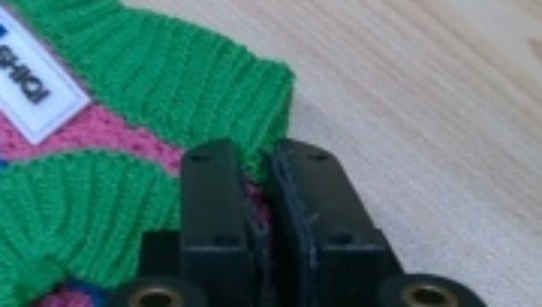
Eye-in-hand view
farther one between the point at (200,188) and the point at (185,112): point at (185,112)
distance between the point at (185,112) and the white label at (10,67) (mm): 38
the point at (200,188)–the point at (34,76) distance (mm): 47
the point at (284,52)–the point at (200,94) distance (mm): 33
